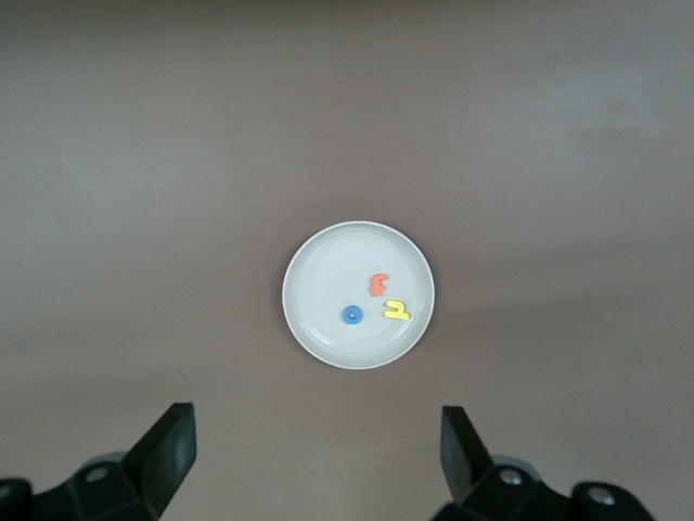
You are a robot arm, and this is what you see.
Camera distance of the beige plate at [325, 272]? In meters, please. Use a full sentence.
Seen from the camera, the beige plate at [325, 272] lies at a depth of 0.561 m.
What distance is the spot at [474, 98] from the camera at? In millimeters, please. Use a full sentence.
The spot at [474, 98] appears at a camera distance of 535 mm.
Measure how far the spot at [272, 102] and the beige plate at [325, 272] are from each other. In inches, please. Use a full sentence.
A straight line from the spot at [272, 102] to the beige plate at [325, 272] would be 9.0 in long.
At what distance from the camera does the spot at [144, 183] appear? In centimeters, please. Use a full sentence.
The range from the camera to the spot at [144, 183] is 54.1 cm.
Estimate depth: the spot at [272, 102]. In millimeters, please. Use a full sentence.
The estimated depth of the spot at [272, 102] from the camera is 529 mm.
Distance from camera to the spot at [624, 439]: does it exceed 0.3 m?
Yes.
